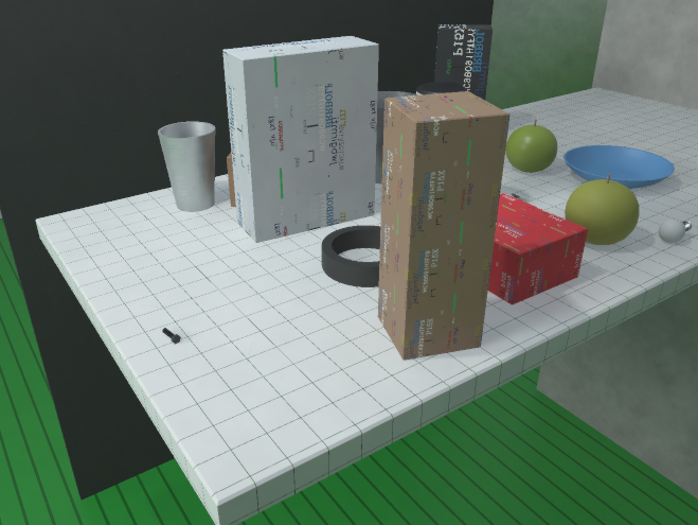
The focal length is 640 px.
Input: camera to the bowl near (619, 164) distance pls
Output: 95.9 centimetres
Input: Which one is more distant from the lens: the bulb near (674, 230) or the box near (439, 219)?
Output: The bulb
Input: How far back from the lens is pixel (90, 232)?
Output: 77.3 centimetres
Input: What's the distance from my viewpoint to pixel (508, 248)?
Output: 61.9 centimetres
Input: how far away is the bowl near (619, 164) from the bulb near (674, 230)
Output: 24.8 centimetres
